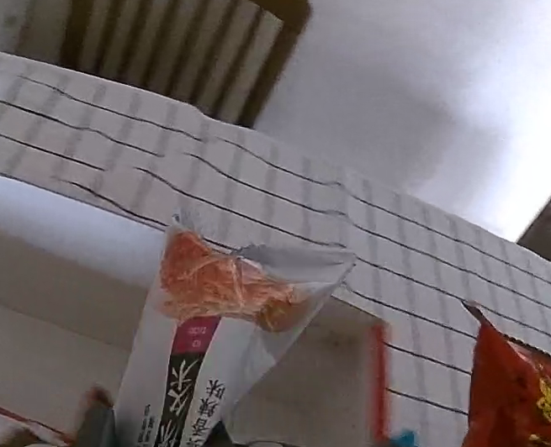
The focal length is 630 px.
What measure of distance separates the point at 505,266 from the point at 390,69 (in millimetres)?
696

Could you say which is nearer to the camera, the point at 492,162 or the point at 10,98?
the point at 10,98

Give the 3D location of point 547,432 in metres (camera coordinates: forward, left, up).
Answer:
(0.179, -0.089, -0.063)

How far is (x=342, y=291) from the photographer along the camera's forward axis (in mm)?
538

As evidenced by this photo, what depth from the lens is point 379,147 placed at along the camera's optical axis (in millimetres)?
1405

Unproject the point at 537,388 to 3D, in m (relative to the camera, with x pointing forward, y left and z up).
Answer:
(0.182, -0.085, -0.049)

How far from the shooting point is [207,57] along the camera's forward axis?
1197 millimetres

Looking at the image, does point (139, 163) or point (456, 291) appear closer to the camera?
point (139, 163)

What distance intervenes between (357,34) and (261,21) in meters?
0.225

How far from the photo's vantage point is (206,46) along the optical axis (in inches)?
46.95

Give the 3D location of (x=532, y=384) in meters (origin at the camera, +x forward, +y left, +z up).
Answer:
(0.182, -0.083, -0.048)

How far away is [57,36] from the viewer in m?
1.224

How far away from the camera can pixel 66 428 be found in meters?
0.341

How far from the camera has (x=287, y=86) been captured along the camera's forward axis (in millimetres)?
1313

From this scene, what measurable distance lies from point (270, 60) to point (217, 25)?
13.4 cm

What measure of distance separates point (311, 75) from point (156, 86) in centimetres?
32.3

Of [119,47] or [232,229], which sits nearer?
[232,229]

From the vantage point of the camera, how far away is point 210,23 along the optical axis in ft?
3.837

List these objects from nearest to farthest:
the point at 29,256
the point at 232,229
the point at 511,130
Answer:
1. the point at 29,256
2. the point at 232,229
3. the point at 511,130

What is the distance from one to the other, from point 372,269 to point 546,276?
286 mm

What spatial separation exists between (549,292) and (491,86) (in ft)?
2.364

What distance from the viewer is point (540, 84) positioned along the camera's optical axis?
1290mm

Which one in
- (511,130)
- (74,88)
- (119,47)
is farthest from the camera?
(511,130)
